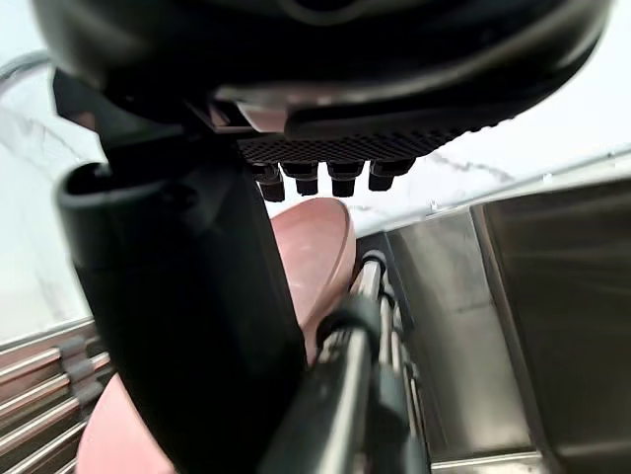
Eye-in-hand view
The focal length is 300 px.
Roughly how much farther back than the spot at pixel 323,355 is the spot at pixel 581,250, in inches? The depth gap between the spot at pixel 323,355 and the farther spot at pixel 581,250 is 2.6 inches.
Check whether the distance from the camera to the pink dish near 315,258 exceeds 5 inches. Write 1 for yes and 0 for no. 1
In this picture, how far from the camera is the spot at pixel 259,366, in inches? The spot at pixel 259,366 is at a depth of 2.5 inches.
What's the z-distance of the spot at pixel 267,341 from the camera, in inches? The scene depth at the spot at pixel 267,341 is 2.5 inches.
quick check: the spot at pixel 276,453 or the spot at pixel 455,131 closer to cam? Between the spot at pixel 276,453 and the spot at pixel 455,131, the one more in the foreground is the spot at pixel 276,453.
